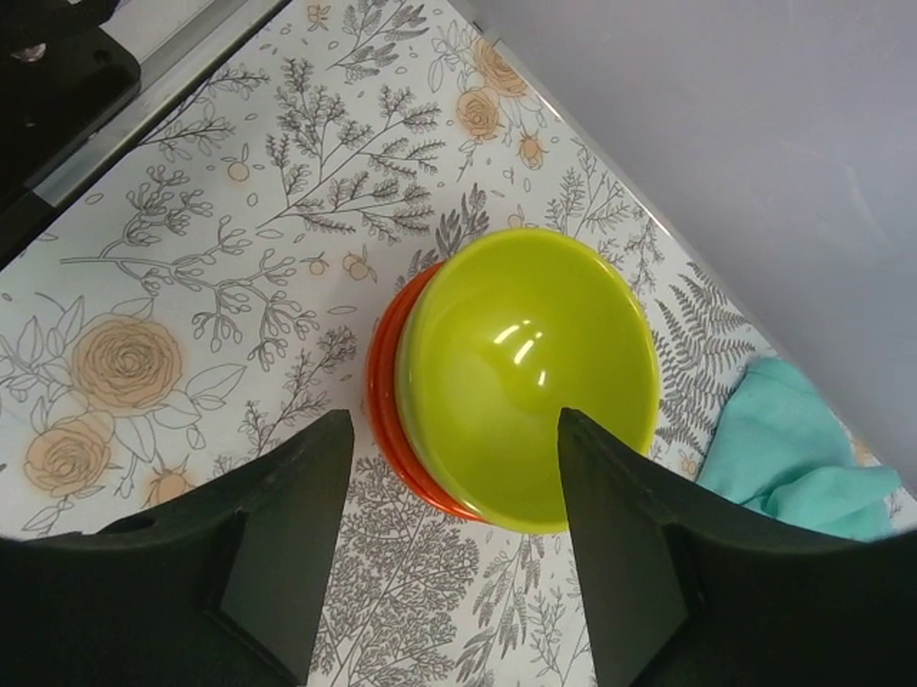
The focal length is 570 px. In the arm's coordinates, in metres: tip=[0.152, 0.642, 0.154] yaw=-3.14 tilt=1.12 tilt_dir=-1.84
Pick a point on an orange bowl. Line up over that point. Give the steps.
Orange bowl: at (393, 442)
Going straight down, the gripper lands at: (402, 426)
Offset right in the picture ≈ 0.008 m
Offset up in the picture ≈ -0.005 m
Picture right, in the arm's axes = (cos(yaw), sin(yaw)) = (cos(-3.14), sin(-3.14)) = (-1.000, -0.002)
Picture up, in the arm's axes = (-sin(yaw), cos(yaw)) = (0.002, -1.000)
Move = offset right * picture right + offset up * picture up = 0.008 * (-1.000, -0.002) + (-0.005) * (0.002, -1.000) = (-0.008, 0.005) m
New position = tip + move = (0.152, 0.642) + (-0.008, 0.005) = (0.144, 0.647) m
Distance to move = sqrt((-0.008)^2 + 0.005^2) = 0.009 m
Already lined up (within 0.02 m)? 0.009 < 0.02, so yes
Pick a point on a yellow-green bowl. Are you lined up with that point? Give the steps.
Yellow-green bowl: at (526, 328)
Going straight down, the gripper lands at: (402, 426)
Offset right in the picture ≈ 0.073 m
Offset up in the picture ≈ 0.046 m
Picture right, in the arm's axes = (cos(yaw), sin(yaw)) = (cos(-3.14), sin(-3.14)) = (-1.000, -0.002)
Picture up, in the arm's axes = (-sin(yaw), cos(yaw)) = (0.002, -1.000)
Move = offset right * picture right + offset up * picture up = 0.073 * (-1.000, -0.002) + 0.046 * (0.002, -1.000) = (-0.073, -0.046) m
New position = tip + move = (0.152, 0.642) + (-0.073, -0.046) = (0.079, 0.596) m
Distance to move = sqrt((-0.073)^2 + (-0.046)^2) = 0.086 m
Lined up (within 0.02 m)? 0.086 >= 0.02, so no
